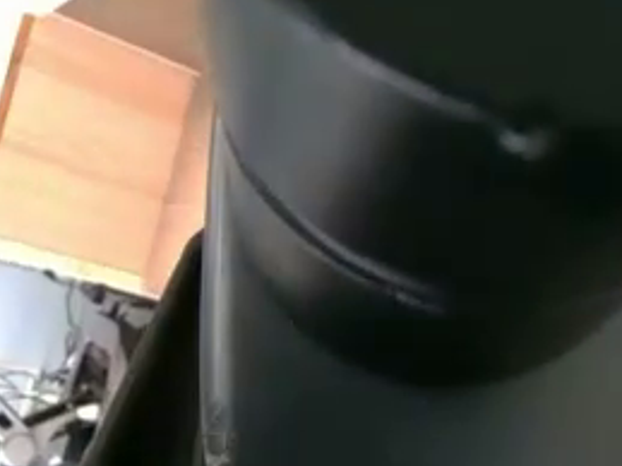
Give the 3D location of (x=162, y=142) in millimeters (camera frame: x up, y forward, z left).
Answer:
(131, 1152, 217)

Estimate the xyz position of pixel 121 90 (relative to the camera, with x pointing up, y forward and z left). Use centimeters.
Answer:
(20.1, 111.9, 26.8)

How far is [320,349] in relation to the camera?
6.6 centimetres

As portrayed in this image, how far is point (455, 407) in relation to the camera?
64 millimetres

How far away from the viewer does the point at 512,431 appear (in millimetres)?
64

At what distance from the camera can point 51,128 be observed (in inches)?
42.14

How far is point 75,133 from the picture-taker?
1087mm

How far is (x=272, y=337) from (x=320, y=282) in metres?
0.011

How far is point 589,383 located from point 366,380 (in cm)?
1.9

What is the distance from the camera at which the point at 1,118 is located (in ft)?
3.399

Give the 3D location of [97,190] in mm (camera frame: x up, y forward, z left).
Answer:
(59, 1106, 301)

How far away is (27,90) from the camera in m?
1.054

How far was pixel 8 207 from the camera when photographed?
1.045 metres

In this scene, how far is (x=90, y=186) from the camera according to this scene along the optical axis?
3.609 feet
